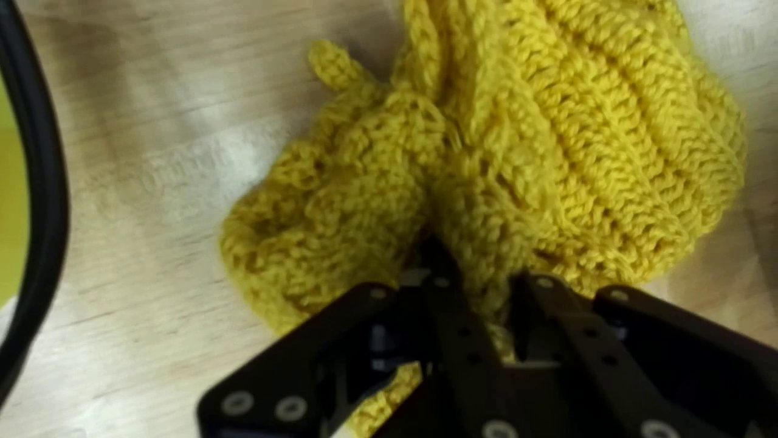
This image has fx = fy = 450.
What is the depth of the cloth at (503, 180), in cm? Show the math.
True span ≈ 18.1 cm
Endpoints: (261, 180), (744, 180)
Span in pixels = 744 - 261 = 483 px
Distance from the camera = focal length × true span / span in pixels = 450 × 18.1 / 483 = 16.9 cm
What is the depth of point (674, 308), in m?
0.12
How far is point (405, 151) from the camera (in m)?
0.14
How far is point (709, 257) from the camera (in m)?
0.20
